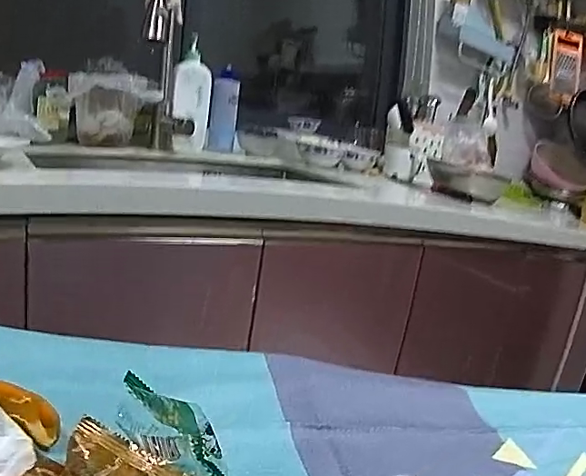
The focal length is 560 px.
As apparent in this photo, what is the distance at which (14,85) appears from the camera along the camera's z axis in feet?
3.75

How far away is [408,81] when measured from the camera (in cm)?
182.2

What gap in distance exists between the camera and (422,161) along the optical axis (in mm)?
1556

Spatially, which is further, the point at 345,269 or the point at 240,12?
the point at 240,12

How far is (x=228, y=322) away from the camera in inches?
32.67

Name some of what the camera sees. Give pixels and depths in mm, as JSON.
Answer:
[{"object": "kitchen counter", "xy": [47, 201], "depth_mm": 657}, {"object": "green wrapper", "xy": [171, 420], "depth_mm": 275}]

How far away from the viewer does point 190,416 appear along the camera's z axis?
0.904ft

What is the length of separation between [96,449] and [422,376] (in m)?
0.98

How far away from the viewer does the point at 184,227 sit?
0.77 metres

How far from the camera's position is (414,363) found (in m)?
1.11

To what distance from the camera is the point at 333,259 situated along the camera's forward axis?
0.93 m

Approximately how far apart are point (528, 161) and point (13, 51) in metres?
1.86

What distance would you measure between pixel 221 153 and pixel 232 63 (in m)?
0.39

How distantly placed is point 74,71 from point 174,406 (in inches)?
47.19

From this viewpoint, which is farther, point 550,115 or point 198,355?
point 550,115

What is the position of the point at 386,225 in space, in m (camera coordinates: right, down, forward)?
(0.167, -0.025, 0.987)

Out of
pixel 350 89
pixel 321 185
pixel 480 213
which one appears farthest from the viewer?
pixel 350 89

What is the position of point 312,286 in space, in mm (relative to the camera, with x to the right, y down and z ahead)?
(33, 78, 911)
